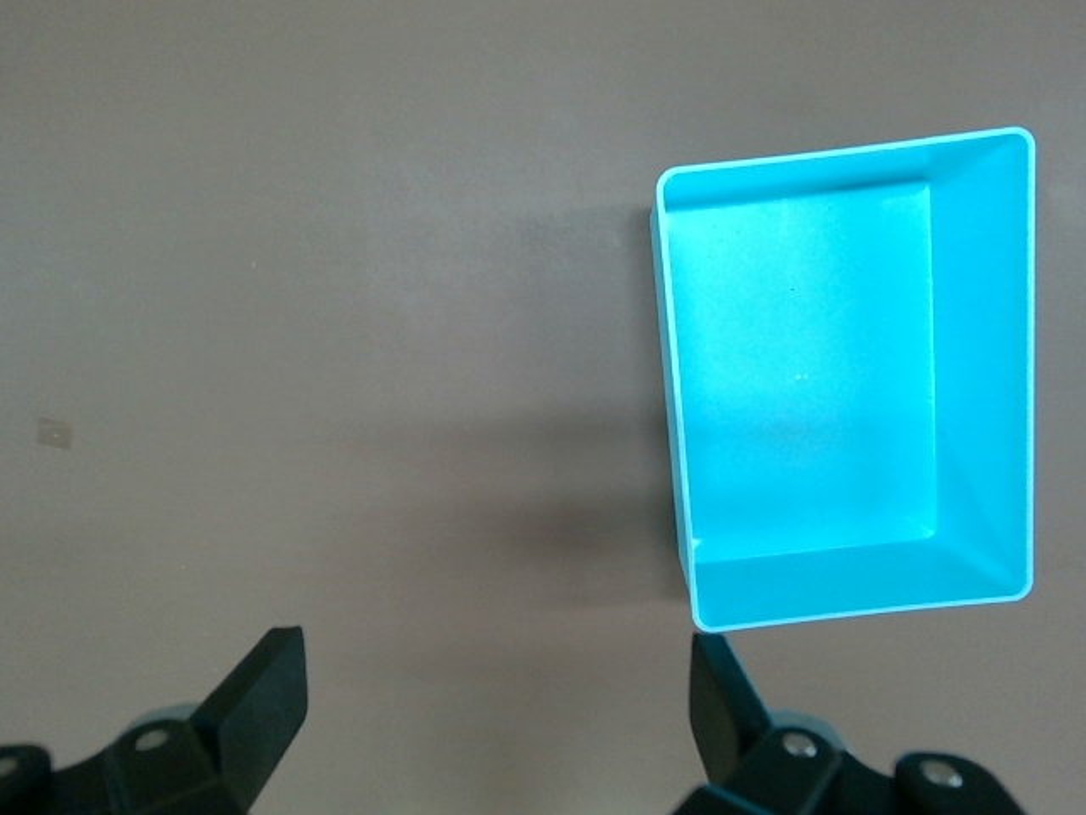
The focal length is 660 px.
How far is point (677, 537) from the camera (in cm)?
54.3
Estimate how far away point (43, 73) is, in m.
0.507
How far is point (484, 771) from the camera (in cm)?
59.2
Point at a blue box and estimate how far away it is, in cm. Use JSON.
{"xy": [845, 289], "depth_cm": 52.5}
